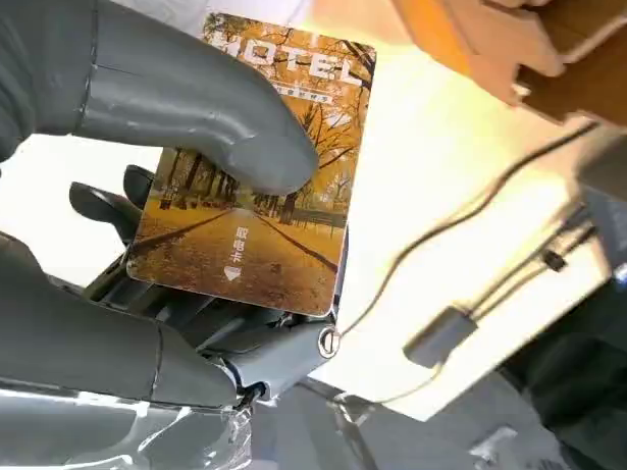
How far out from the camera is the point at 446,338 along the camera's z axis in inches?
17.26

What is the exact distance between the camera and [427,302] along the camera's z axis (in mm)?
411

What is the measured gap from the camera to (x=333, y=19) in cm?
22.7

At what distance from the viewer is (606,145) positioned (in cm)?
35.4

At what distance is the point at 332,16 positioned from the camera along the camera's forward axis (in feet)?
0.741

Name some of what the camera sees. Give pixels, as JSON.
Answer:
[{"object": "card", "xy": [267, 243]}]

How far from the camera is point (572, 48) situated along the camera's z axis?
0.455 ft
